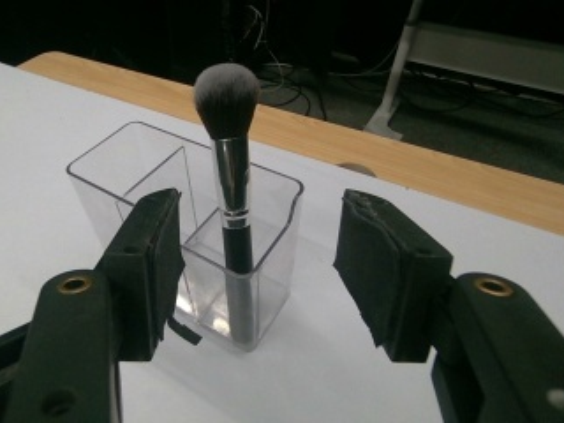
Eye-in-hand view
the shiny metal ferrule actual length: 48 millimeters
the makeup brush depth: 187 millimeters
distance between the shiny metal ferrule at (230, 148) and the makeup brush at (226, 83): 32 millimeters
breadth of the shiny metal ferrule: 18 millimeters
